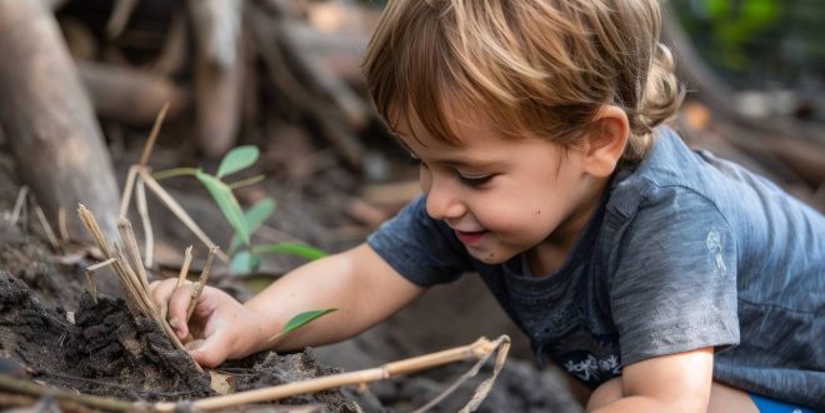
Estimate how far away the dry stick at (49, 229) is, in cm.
250.5
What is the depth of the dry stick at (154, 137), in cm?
242.0
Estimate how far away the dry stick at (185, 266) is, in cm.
189.8
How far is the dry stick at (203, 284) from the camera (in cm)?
190.1
